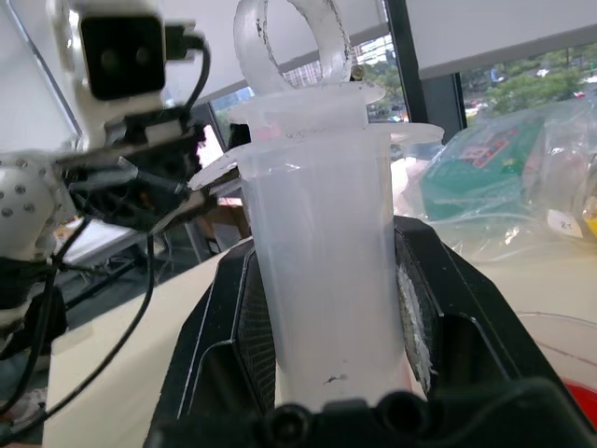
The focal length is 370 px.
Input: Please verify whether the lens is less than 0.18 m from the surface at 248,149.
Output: yes
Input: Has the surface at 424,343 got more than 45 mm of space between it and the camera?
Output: yes
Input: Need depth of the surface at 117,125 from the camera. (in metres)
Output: 0.181 m
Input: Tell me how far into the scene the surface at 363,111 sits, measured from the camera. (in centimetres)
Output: 8.0 cm
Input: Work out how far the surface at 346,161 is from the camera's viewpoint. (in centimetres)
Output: 7.4 cm
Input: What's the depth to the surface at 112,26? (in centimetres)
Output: 15.9 cm
